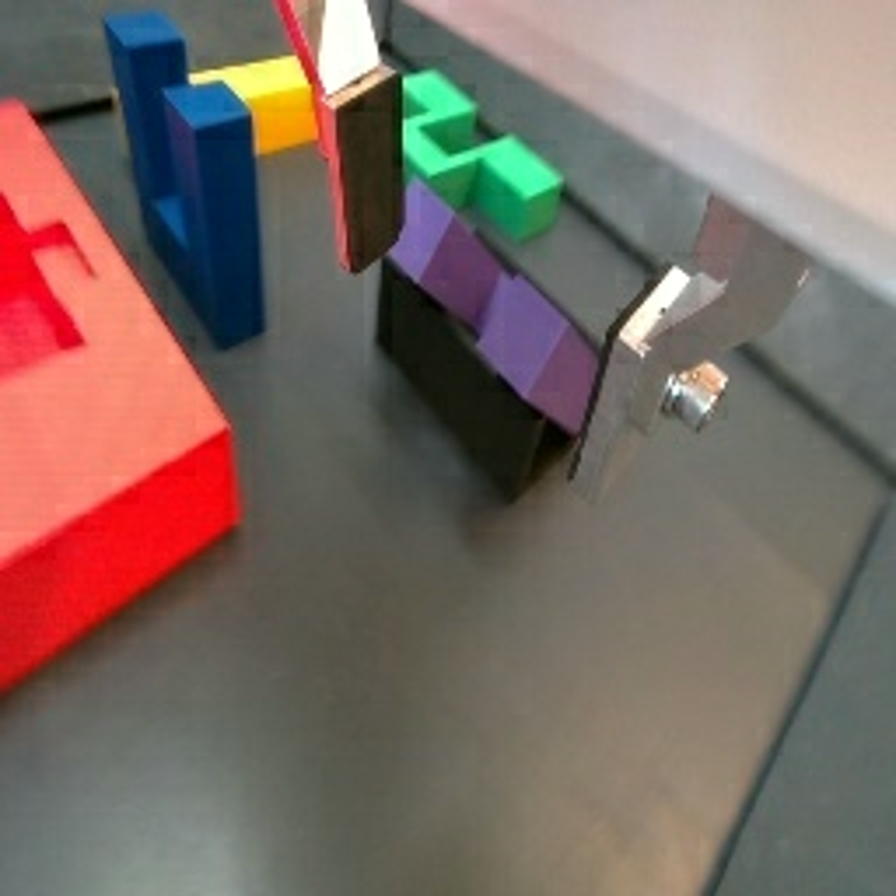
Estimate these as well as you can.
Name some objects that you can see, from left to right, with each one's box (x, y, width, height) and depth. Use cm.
1. red box: [0, 102, 238, 588], 20.2 cm
2. blue block: [105, 10, 157, 336], 25.2 cm
3. yellow block: [189, 56, 129, 98], 41.7 cm
4. green block: [469, 136, 95, 106], 41.5 cm

